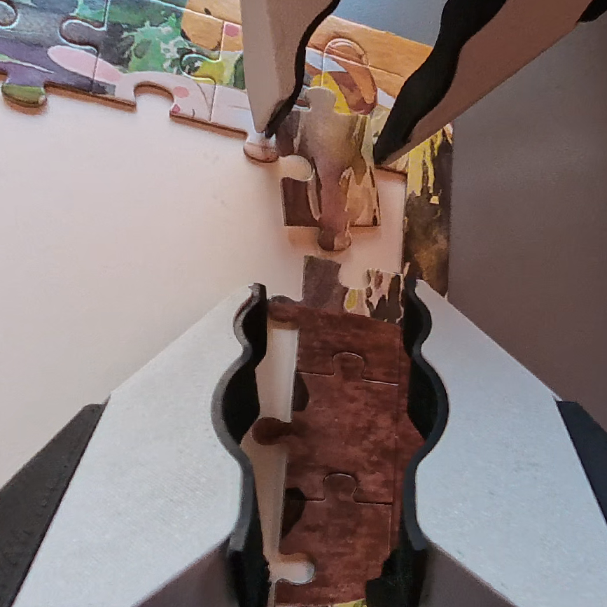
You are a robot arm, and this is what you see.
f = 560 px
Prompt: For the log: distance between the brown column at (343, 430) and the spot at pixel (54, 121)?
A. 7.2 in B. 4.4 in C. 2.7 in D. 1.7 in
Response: B. 4.4 in

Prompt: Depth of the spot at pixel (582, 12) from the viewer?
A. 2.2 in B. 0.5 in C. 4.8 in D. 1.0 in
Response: C. 4.8 in

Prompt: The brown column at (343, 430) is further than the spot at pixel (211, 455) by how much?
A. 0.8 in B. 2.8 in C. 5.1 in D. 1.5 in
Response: B. 2.8 in

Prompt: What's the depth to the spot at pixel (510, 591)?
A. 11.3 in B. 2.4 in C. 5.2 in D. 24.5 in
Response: B. 2.4 in

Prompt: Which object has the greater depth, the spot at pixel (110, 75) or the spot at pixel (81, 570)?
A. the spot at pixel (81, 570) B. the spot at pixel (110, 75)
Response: B. the spot at pixel (110, 75)

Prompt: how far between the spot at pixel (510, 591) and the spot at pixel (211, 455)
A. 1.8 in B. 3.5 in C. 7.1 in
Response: A. 1.8 in

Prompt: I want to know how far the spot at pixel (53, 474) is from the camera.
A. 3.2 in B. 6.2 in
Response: A. 3.2 in

